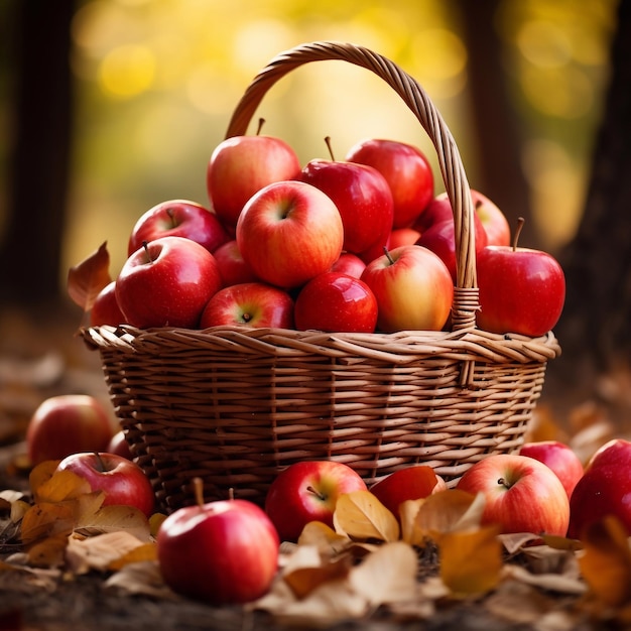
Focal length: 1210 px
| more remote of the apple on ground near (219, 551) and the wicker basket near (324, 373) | wicker basket |
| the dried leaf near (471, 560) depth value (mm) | 754 |
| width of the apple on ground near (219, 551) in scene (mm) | 76 |
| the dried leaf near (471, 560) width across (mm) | 41 |
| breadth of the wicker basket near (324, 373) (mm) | 324 |
